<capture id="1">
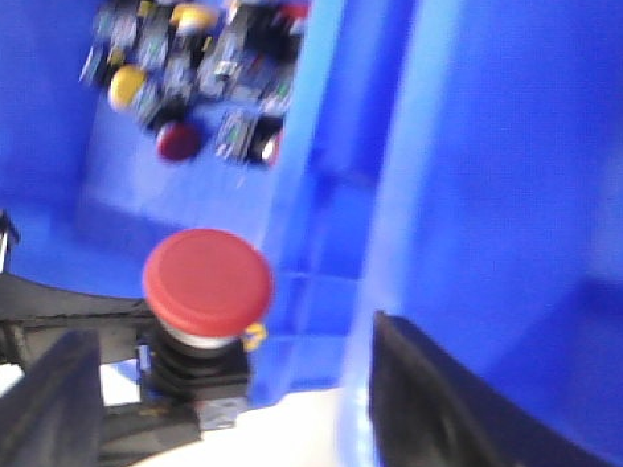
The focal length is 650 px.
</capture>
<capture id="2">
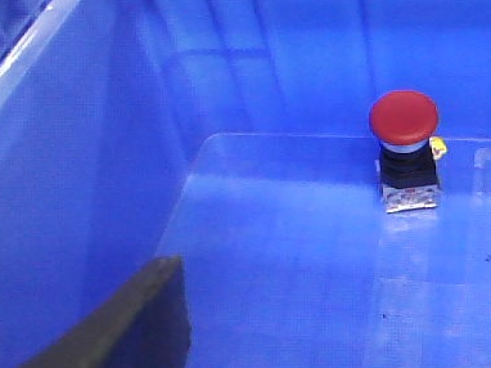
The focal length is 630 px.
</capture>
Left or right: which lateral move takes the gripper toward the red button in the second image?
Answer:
right
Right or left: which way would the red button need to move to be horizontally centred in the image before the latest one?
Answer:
right
